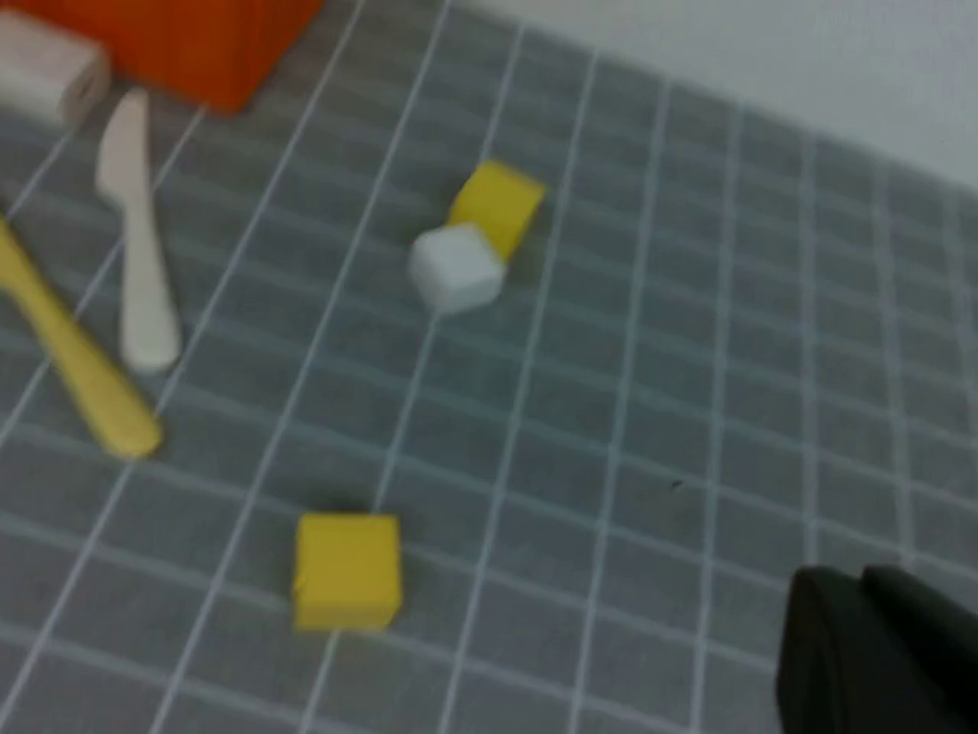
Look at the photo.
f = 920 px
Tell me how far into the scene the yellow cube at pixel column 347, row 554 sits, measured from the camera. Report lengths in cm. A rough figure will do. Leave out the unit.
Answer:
34
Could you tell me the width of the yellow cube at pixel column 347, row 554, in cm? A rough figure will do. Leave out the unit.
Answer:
4
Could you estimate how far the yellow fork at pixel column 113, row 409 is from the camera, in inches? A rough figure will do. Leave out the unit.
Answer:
15
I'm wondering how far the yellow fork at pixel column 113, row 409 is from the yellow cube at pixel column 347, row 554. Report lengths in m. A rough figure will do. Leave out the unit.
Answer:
0.11
